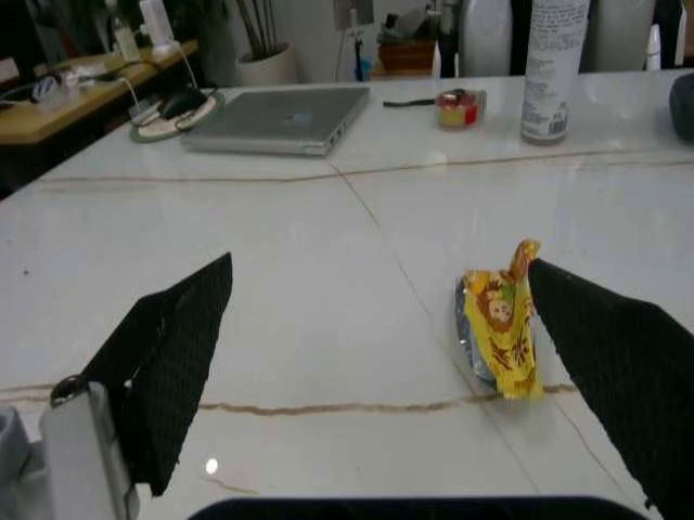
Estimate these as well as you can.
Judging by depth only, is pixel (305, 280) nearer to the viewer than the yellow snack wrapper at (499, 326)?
No

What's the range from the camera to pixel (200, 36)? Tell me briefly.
That's 2570 mm.

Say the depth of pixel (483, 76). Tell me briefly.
Estimated at 681 mm.

